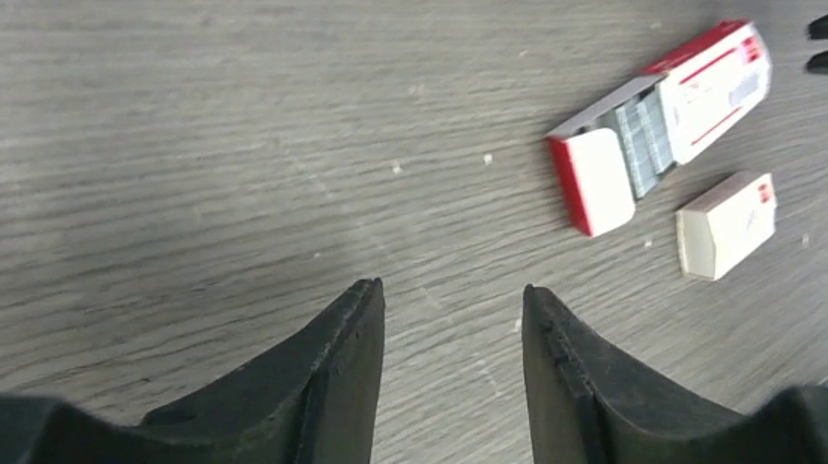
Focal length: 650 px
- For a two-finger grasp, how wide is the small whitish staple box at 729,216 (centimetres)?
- About 3.4 centimeters
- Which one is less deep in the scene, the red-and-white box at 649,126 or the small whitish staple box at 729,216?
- The red-and-white box
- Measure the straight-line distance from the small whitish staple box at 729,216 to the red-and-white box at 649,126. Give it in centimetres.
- About 6.7 centimeters
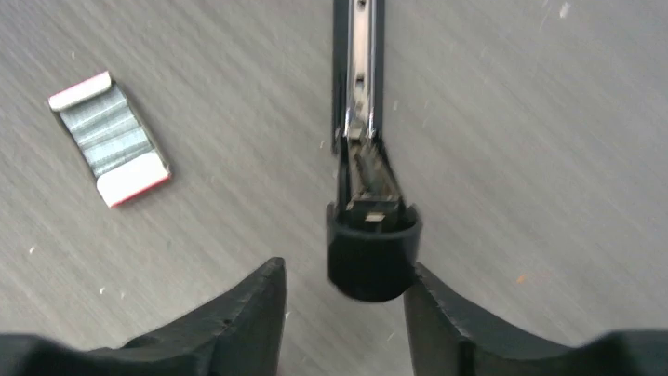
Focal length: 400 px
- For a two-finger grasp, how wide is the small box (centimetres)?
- About 3.7 centimeters
